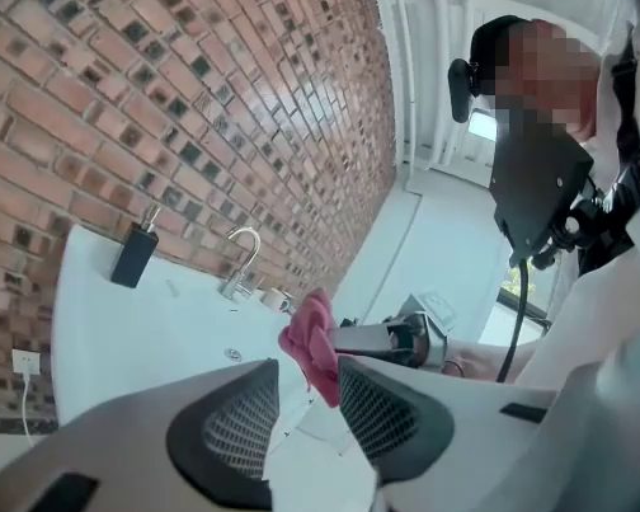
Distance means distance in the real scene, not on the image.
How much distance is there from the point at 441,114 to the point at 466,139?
628mm

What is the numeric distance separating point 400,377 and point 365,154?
146.9cm

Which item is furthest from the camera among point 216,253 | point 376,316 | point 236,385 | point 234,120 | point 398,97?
point 376,316

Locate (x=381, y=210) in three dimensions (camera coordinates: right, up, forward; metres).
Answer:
(0.736, 0.548, 2.214)

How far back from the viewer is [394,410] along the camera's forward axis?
0.195 ft

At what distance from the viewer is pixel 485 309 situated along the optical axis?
60.51 inches

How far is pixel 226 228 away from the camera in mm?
638

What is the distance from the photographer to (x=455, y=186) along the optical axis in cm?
197.5

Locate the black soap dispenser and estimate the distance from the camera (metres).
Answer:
[135,257], 0.324 metres

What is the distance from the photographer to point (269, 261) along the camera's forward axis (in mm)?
934

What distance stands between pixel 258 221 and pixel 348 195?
0.79 meters

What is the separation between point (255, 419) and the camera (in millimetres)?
80

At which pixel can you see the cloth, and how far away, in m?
(314,338), 0.186 m

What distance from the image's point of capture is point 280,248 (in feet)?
3.13

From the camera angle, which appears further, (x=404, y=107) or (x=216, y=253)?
(x=404, y=107)

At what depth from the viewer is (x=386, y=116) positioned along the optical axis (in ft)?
4.27

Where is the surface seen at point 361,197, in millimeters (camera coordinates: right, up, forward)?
(346, 490, 1556)

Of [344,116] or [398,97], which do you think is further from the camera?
[398,97]

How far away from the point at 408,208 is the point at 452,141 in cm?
86.5
